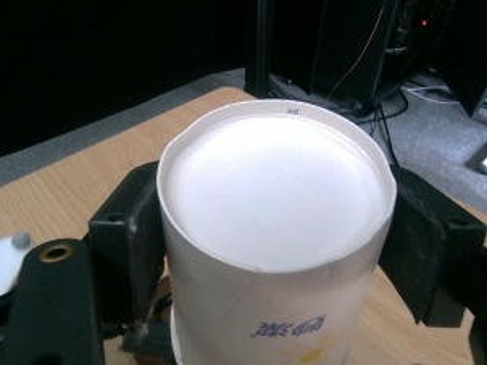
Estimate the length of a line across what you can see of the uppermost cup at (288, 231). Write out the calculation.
Real size ≈ 4.8 cm
Edges: (165, 231), (387, 231)
Apparent size = 387 - 165 = 222 px
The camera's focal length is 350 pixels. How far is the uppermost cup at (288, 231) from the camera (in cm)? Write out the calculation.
Distance from the camera = focal length * real size / apparent size = 350 * 4.8 / 222 = 7.6 cm
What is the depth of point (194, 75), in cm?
155.1
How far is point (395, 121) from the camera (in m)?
1.619
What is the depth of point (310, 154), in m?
0.090
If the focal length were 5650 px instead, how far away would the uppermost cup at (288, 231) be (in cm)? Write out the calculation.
Distance from the camera = focal length * real size / apparent size = 5650 * 4.8 / 222 = 122.2 cm
